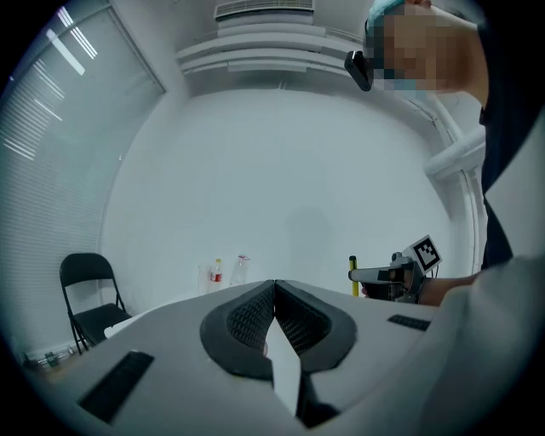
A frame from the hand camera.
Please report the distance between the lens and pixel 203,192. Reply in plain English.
The camera is separated from pixel 203,192 by 0.811 m.
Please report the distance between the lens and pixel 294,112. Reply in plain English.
The camera is separated from pixel 294,112 by 0.949 m.
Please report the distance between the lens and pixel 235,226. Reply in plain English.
The camera is separated from pixel 235,226 by 0.761 m.
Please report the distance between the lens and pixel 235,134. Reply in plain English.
The camera is separated from pixel 235,134 by 0.909 m.
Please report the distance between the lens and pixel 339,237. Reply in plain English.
The camera is separated from pixel 339,237 by 0.736 m.
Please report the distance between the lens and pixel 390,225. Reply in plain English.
The camera is separated from pixel 390,225 by 0.739 m.
